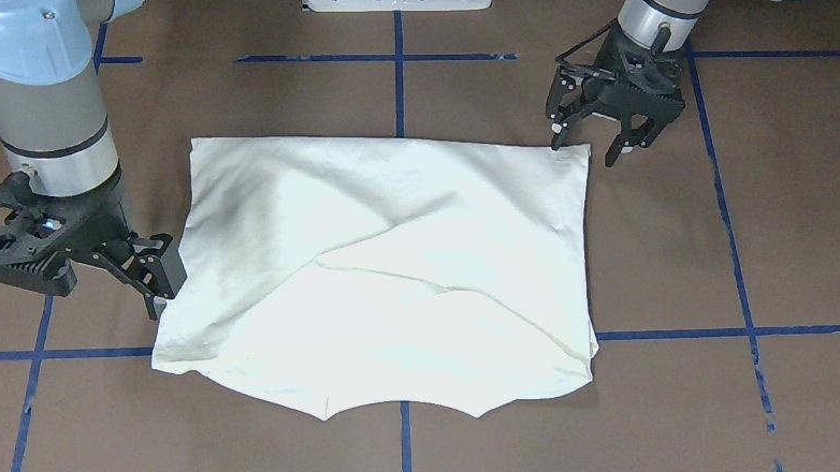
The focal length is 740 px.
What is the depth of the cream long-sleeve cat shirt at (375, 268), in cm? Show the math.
Opposite edges: (375, 136), (375, 401)
True size ~ 32.3 cm
Apparent size = 401 - 136 = 265 px
Distance = focal length * true size / apparent size = 740 * 32.3 / 265 = 90.2 cm
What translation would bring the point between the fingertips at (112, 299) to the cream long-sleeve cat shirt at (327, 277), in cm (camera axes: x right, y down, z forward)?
18.7, -1.7, 11.7
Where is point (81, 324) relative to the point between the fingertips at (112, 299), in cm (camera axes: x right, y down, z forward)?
-8.4, 3.5, 10.8
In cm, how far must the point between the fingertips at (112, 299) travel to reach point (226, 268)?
14.7
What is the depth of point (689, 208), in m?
0.922
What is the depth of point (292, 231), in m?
0.866
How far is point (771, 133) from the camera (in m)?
0.972
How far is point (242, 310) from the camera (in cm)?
82.5
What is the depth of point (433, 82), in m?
0.979
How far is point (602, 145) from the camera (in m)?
0.961
